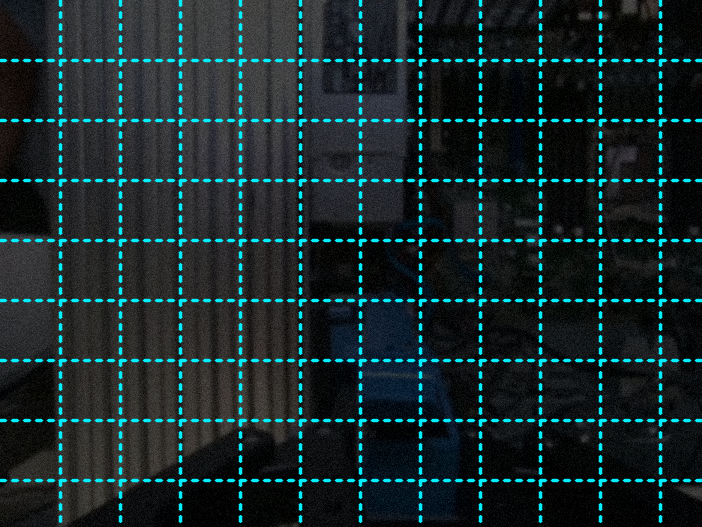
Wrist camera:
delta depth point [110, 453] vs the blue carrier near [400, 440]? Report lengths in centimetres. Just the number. 34.7
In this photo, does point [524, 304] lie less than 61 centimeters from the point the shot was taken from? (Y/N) Y
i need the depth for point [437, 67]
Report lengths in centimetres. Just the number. 41.7
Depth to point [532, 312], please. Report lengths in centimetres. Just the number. 44.1
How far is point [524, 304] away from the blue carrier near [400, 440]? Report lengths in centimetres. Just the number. 37.2
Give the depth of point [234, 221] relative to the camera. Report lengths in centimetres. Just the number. 45.3
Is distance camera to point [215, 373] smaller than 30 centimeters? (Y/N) N
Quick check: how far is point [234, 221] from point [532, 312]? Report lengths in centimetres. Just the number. 32.1
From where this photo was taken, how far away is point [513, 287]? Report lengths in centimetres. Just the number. 44.0
